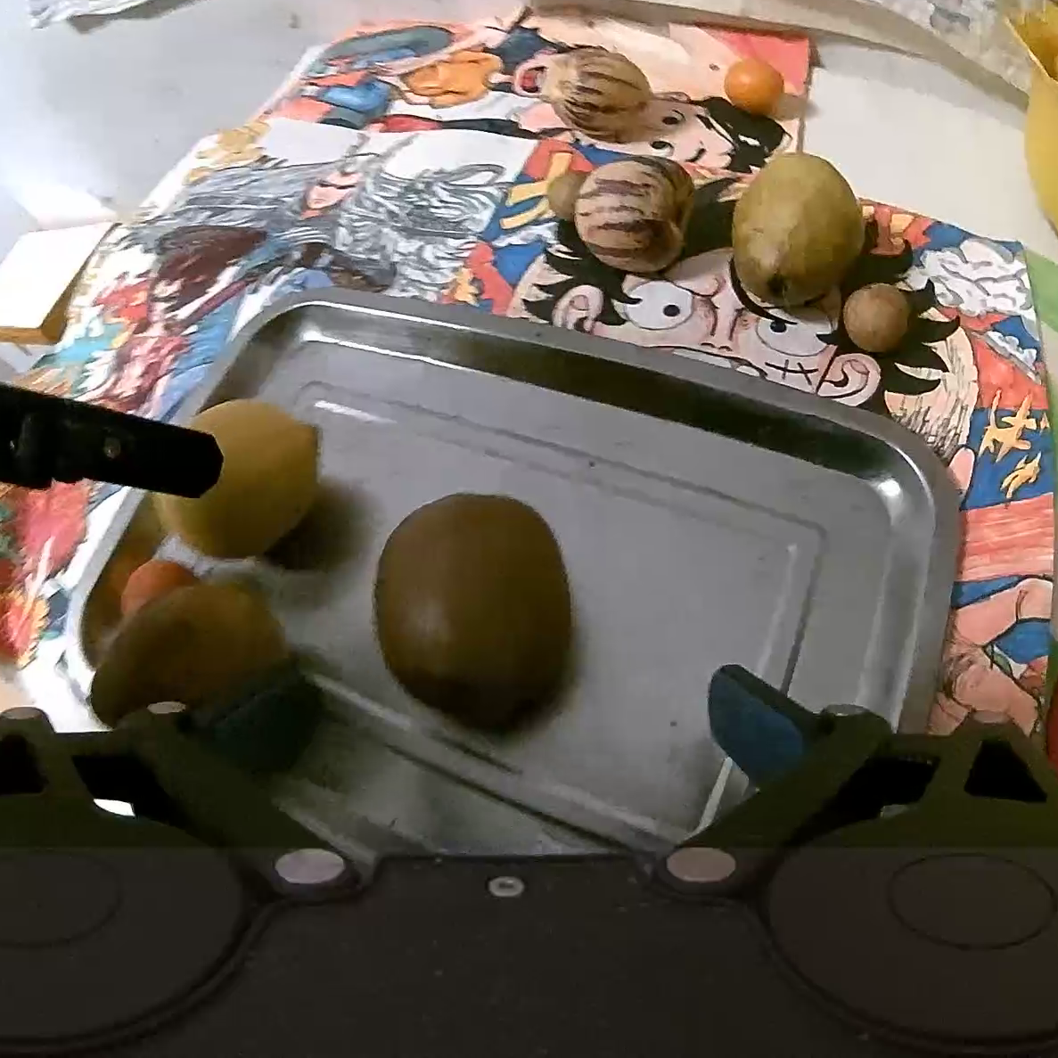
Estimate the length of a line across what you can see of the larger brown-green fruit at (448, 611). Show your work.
Real size ≈ 5.6 cm
Edge pixels: (374, 611), (570, 611)
Size in pixels = 570 - 374 = 196 px
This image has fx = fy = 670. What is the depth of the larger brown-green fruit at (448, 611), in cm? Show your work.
Distance from the camera = focal length * real size / size in pixels = 670 * 5.6 / 196 = 19.1 cm
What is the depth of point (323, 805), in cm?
19.1
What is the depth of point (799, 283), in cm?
22.2
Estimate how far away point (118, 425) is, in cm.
13.8
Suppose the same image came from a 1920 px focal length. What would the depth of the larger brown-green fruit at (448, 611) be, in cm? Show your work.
Distance from the camera = focal length * real size / size in pixels = 1920 * 5.6 / 196 = 54.9 cm
